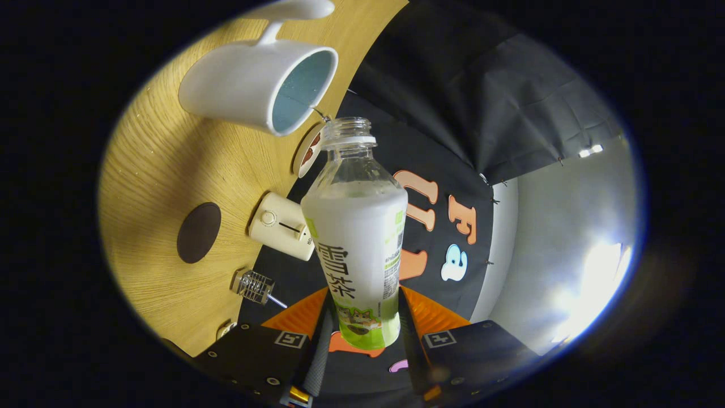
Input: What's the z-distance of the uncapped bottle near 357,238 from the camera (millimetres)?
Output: 80 millimetres
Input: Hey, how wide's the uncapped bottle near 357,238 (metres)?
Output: 0.047 metres
